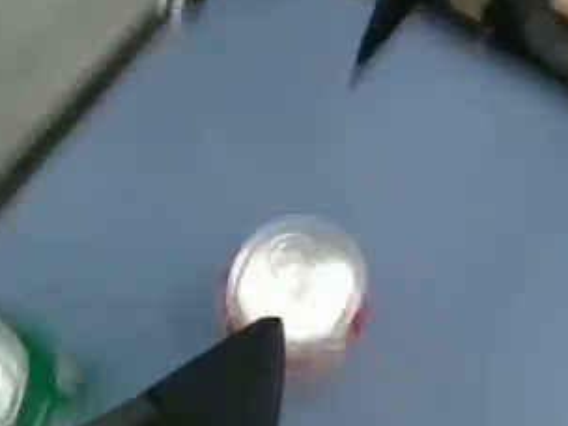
> what depth is the surface at (230, 94) at
I need it in centimetres. Just the number.
44.4
> Is the surface at (335, 413) nearer the camera than the surface at (238, 144), or is it the reverse?
surface at (335, 413)
> Camera-to-surface at (363, 195) range? I need it in centimetres. Just the number.
41.8
> From where this photo was taken, how far away is the surface at (70, 178)? I need it in centimetres. Just the number.
40.5
> Let me know the depth of the surface at (395, 258). I need it in centimetres. Just the number.
39.9
> What depth does the camera see the surface at (380, 344) at? I need it in centimetres. Just the number.
37.3
